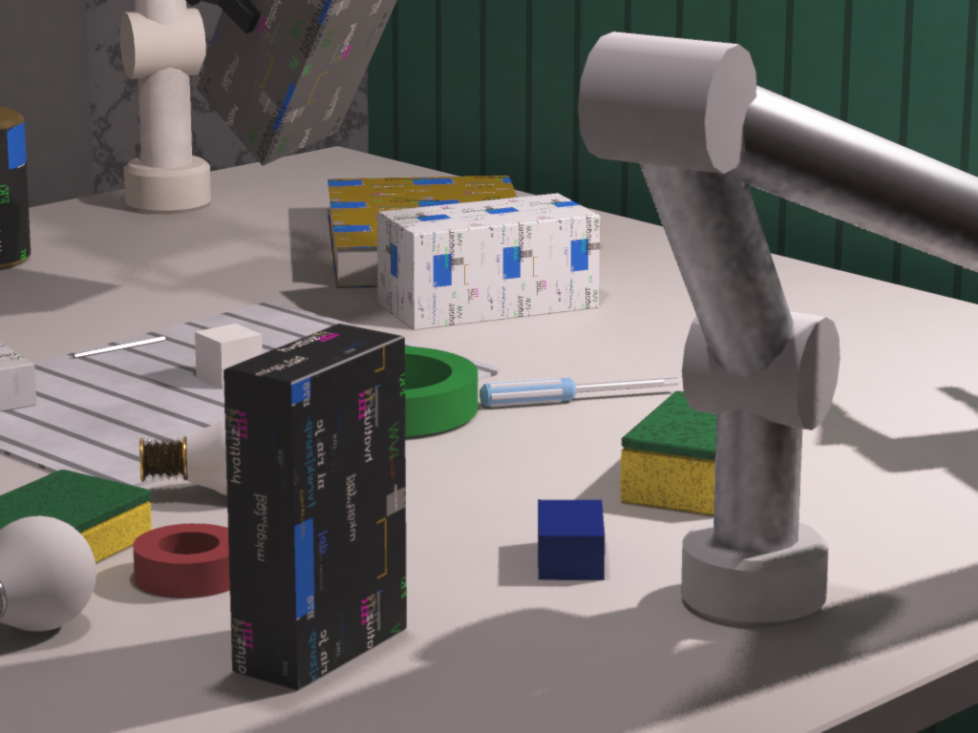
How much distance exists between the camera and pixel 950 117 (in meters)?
1.916

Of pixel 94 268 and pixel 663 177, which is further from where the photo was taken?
pixel 94 268

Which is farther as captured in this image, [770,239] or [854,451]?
[770,239]

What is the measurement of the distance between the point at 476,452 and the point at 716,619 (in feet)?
0.922

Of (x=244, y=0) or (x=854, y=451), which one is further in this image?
(x=244, y=0)

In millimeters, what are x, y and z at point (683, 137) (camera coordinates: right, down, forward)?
(84, -98, 1147)

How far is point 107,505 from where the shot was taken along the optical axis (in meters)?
1.409

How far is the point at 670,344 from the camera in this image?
5.849ft

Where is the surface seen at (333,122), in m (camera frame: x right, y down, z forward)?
(-0.105, -0.164, 1.799)

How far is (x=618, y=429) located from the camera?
1615 mm

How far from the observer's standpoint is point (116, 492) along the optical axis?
1.427 metres

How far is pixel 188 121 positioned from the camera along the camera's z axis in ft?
6.946

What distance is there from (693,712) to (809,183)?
0.248 m

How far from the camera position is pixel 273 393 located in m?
1.212

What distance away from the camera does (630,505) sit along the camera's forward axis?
1.489 meters

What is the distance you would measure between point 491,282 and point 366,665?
585 millimetres

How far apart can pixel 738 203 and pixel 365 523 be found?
0.237 m
